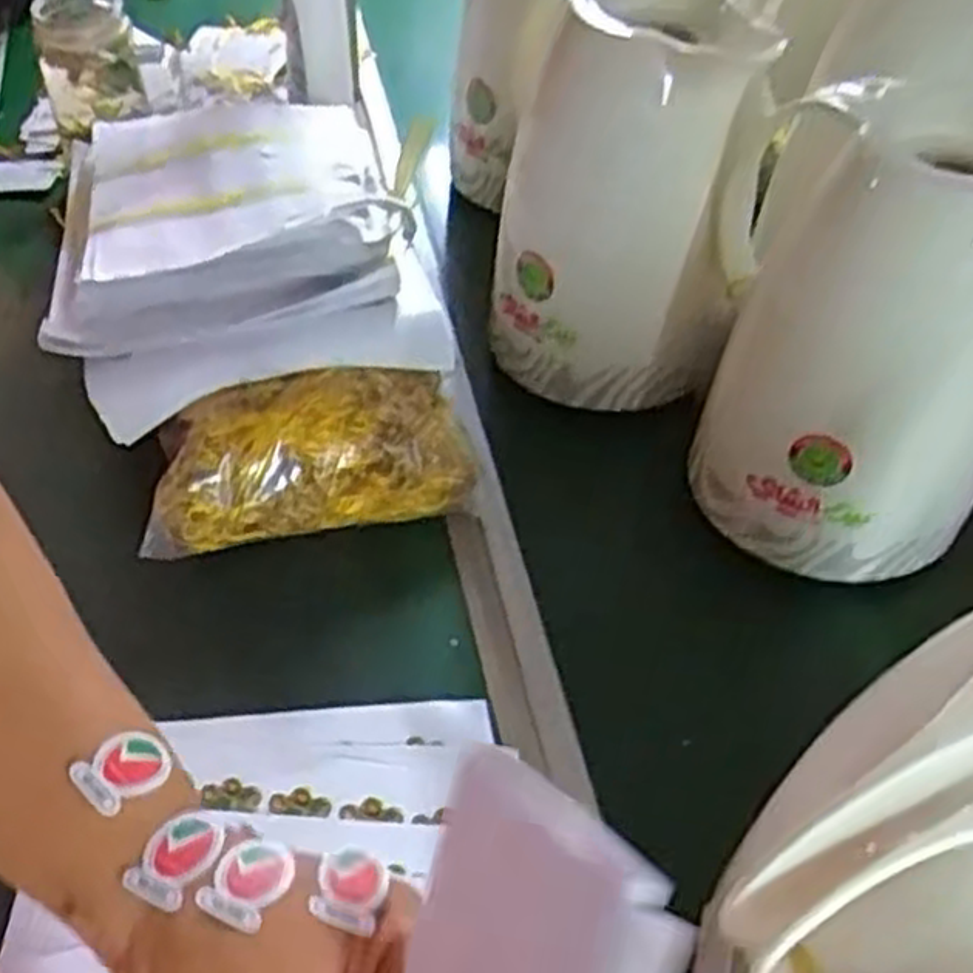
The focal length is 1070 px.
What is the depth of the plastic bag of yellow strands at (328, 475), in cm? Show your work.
Endpoints: (153, 494), (467, 442)
Physical size ~ 19.2 cm
Size in the image = sqrt((467 - 153)**2 + (494 - 442)**2) = 318 px
Depth = focal length * physical size / size in the image = 1070 * 19.2 / 318 = 64.6 cm
